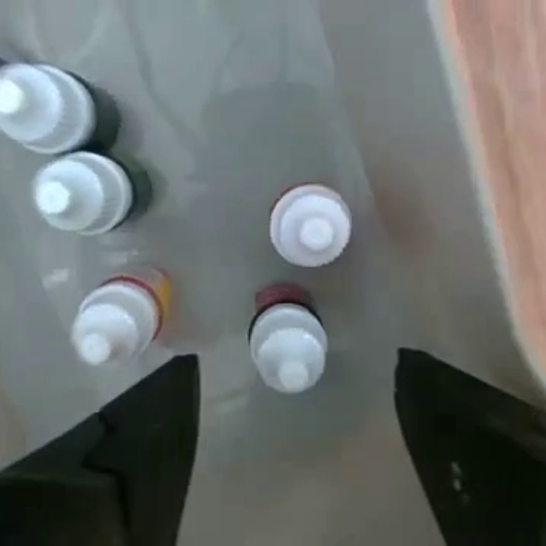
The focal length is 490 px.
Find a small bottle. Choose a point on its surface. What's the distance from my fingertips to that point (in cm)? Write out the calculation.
Where the fingertips would meet: at (293, 364), depth ~ 11.0 cm
Small bottle: at (310, 213), depth ~ 10.6 cm
Forward = object depth - fingertip depth = 10.6 - 11.0 = -0.4 cm
Right of the fingertips ~ 0.3 cm
Down from the fingertips ~ -3.3 cm
Straight-line distance = sqrt(forward**2 + right**2 + down**2) = sqrt((-0.4)**2 + 0.3**2 + (-3.3)**2) = 3.3 cm
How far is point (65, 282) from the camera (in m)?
0.144
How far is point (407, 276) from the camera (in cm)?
14.5
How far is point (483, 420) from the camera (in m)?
0.072
